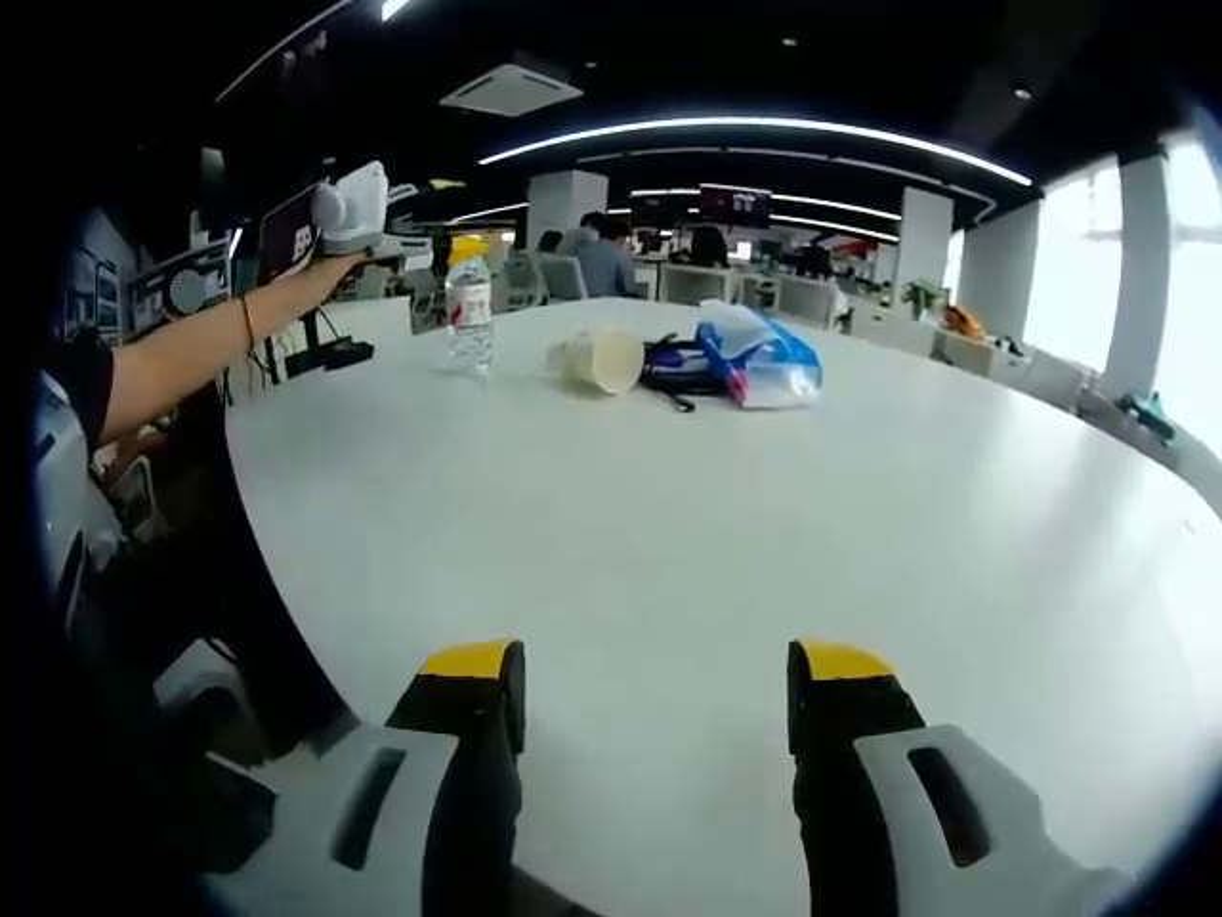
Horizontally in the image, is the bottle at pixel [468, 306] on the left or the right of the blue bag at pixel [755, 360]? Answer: Left.
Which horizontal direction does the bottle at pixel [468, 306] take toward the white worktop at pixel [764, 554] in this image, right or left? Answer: Right.
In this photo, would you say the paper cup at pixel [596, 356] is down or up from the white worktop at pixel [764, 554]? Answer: Up.
